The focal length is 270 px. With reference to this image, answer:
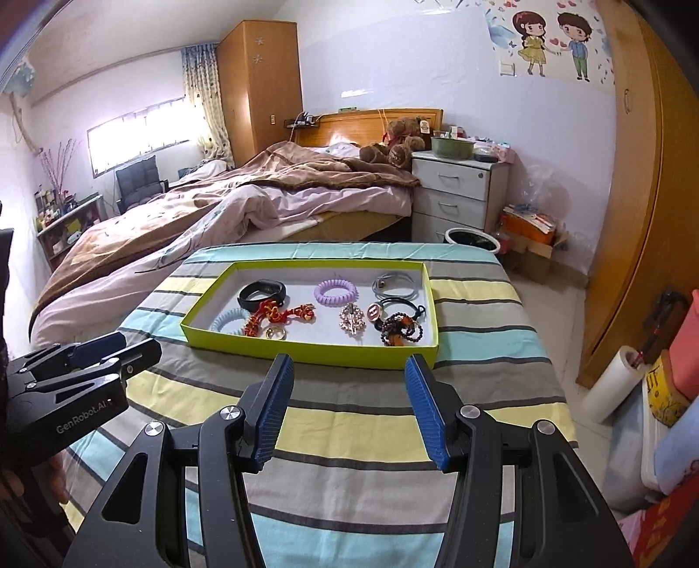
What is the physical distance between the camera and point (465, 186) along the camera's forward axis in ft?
3.414

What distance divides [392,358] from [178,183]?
2758mm

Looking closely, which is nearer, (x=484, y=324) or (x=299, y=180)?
(x=484, y=324)

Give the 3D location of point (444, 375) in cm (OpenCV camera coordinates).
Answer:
(9.0, 7.7, 23.2)

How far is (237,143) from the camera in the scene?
2247 mm

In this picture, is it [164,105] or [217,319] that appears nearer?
[217,319]

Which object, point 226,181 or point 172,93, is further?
point 172,93

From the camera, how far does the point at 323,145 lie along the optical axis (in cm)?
205.1

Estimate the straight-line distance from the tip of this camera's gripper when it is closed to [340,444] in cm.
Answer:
10.1

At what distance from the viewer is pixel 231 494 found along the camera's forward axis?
4.5 cm

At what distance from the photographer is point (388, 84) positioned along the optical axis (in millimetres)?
1472

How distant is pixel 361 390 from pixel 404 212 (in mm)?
1129

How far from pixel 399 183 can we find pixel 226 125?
7.403 ft

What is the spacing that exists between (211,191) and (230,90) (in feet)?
5.000

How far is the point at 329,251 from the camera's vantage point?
451mm

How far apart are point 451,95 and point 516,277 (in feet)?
3.785

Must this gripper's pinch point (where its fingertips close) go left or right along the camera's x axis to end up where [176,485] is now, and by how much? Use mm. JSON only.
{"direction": "left", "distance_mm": 52}

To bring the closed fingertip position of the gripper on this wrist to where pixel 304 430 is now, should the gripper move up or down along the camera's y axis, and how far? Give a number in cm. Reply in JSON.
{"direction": "down", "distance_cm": 7.7}

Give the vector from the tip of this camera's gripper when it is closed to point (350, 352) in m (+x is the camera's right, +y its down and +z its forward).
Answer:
(0.001, 0.017, 0.108)

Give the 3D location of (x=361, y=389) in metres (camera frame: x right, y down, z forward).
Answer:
(0.013, 0.087, 0.231)

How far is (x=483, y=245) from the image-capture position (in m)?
1.072

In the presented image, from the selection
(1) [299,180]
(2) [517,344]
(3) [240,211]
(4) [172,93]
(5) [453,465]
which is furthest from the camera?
(4) [172,93]

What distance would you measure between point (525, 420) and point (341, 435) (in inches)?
6.37

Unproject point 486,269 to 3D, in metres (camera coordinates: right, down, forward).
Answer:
(0.217, -0.037, 0.379)

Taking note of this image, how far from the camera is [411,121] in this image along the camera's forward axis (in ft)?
4.196

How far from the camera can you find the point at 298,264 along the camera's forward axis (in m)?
0.374

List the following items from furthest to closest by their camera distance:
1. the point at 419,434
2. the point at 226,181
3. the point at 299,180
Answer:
the point at 226,181 → the point at 299,180 → the point at 419,434
